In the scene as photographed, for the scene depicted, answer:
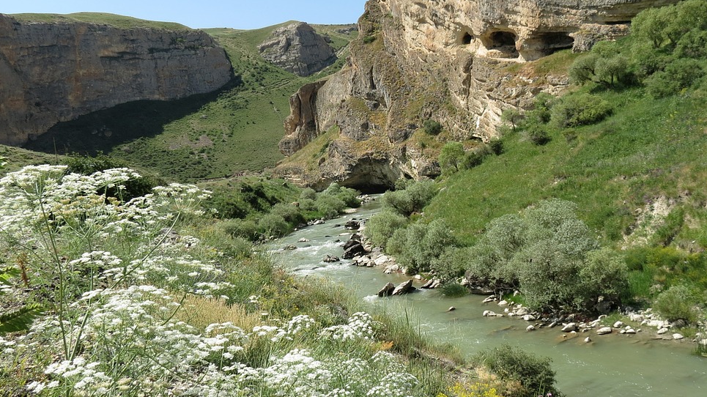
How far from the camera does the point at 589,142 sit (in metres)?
22.1

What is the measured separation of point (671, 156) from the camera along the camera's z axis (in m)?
16.9

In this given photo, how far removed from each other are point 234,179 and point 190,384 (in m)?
61.9

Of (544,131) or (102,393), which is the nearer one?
(102,393)

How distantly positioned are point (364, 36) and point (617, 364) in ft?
218

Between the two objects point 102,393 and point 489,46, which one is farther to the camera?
point 489,46

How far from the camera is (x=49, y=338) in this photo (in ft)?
15.6

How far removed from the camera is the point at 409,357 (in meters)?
8.36

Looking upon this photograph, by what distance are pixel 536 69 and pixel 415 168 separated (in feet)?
59.6

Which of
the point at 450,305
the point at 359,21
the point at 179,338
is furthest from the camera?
the point at 359,21

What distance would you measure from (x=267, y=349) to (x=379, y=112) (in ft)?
192

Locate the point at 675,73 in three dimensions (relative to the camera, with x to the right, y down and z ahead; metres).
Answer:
(16.33, -6.32, 21.48)

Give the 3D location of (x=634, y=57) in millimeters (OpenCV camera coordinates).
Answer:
(17409, -8719, 26374)

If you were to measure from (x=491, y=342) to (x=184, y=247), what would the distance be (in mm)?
8589

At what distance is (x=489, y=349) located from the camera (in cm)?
993

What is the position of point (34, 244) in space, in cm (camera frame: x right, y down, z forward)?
(-376, 53, 569)

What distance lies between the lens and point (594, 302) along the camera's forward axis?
13321mm

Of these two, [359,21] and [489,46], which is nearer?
[489,46]

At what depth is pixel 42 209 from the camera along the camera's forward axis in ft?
14.0

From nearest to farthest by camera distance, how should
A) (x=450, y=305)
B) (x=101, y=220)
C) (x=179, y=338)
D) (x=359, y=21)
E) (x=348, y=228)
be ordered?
(x=179, y=338), (x=101, y=220), (x=450, y=305), (x=348, y=228), (x=359, y=21)

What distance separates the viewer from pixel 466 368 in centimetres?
878

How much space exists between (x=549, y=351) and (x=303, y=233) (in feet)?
98.5

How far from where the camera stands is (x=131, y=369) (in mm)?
3834
